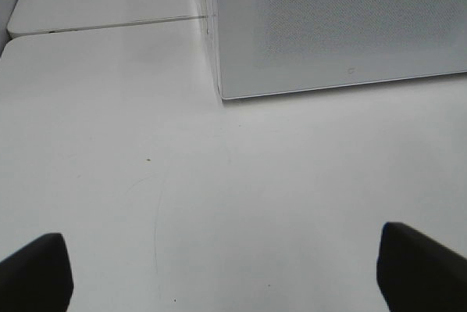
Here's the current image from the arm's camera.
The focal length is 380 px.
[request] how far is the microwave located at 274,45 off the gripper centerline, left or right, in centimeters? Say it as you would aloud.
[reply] six centimetres to the right
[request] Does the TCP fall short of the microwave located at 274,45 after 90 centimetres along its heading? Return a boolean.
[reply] false
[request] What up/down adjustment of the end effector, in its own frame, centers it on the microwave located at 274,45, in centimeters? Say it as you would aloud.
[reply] five centimetres up
